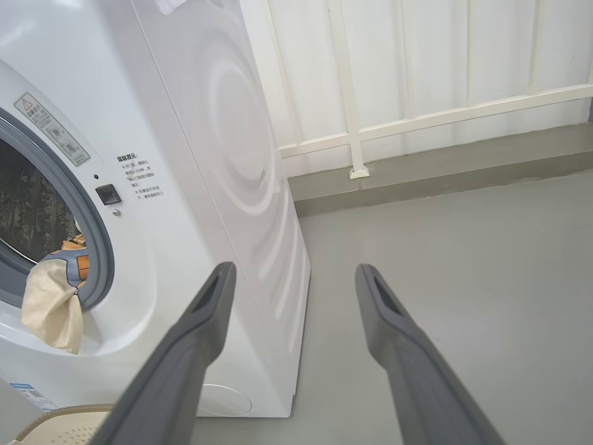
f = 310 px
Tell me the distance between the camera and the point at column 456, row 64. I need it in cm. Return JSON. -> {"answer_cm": 96.3}
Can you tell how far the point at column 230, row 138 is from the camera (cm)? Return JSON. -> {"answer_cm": 42.2}
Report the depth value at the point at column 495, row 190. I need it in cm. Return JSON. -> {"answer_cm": 98.8}
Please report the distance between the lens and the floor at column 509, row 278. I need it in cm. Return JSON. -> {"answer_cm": 65.0}
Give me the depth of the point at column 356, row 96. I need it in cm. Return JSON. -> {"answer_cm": 103.2}
